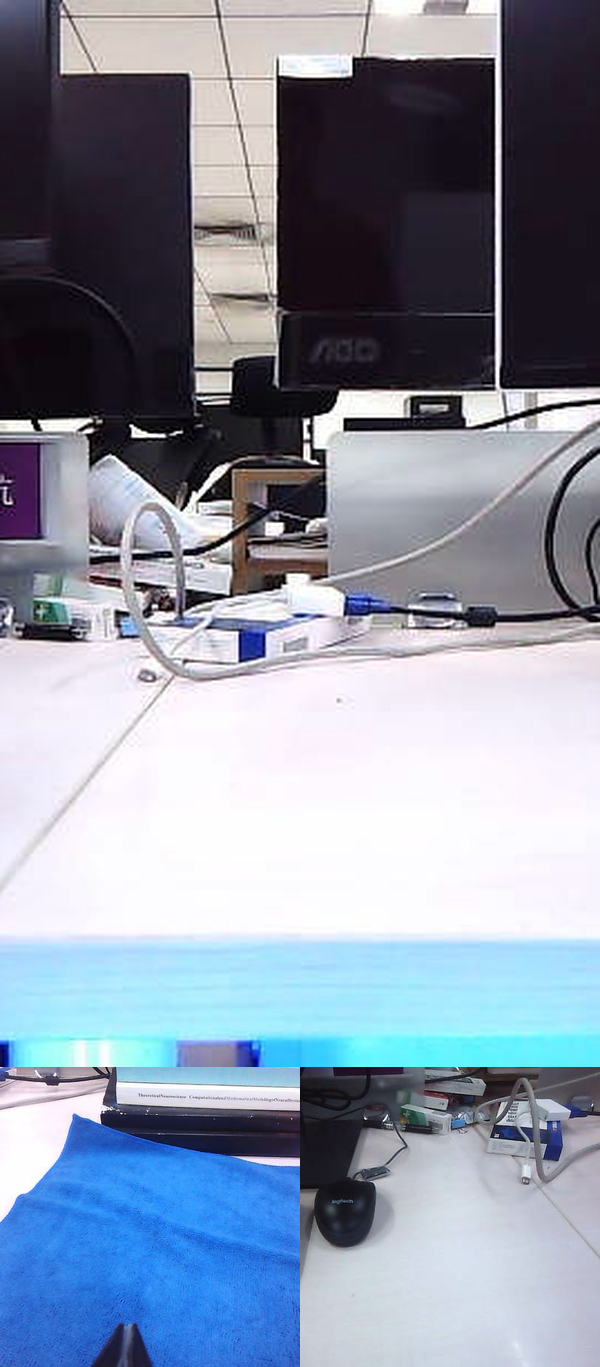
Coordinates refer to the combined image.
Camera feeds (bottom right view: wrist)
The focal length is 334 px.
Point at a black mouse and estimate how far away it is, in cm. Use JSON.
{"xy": [345, 1211], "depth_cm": 31.7}
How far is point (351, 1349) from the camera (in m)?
0.235
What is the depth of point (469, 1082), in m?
0.599
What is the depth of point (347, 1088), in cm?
54.0
